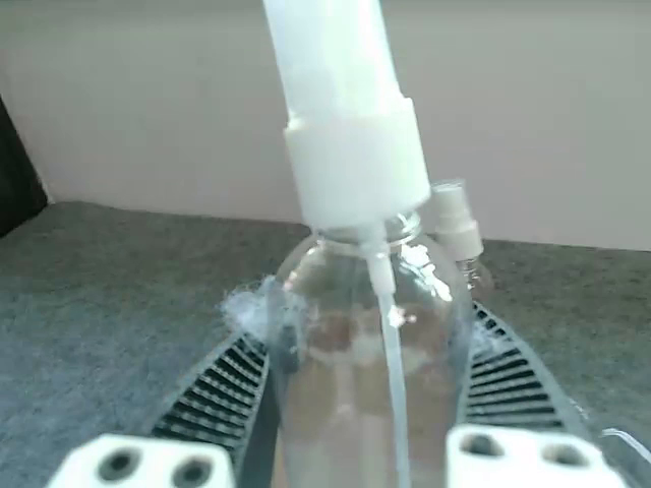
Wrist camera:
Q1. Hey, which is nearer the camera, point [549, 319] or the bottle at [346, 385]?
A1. That would be the bottle at [346, 385].

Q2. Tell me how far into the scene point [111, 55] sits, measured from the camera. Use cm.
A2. 44.1 cm, roughly.

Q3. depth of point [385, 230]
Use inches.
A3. The depth is 3.5 in.

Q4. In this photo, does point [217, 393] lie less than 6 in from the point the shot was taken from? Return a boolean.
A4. true

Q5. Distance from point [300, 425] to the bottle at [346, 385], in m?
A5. It's about 0.017 m.

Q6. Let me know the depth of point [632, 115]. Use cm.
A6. Roughly 35.2 cm.

